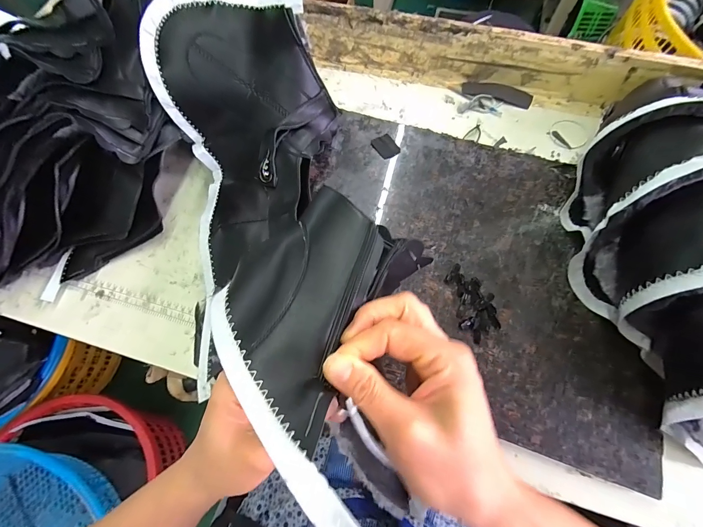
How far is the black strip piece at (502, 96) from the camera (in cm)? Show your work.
Opposite edges: (460, 85), (532, 100)
Actual size ≈ 11.2 cm
Size in pixels = √((532 - 460)² + (100 - 85)²) = 74 px
Focal length ≈ 320 px
Depth = focal length × actual size / size in pixels = 320 × 11.2 / 74 = 48.4 cm
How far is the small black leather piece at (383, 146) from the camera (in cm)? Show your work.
Opposite edges: (377, 137), (395, 156)
Actual size ≈ 3.7 cm
Size in pixels = √((395 - 377)² + (156 - 137)²) = 26 px
Depth = focal length × actual size / size in pixels = 320 × 3.7 / 26 = 45.5 cm
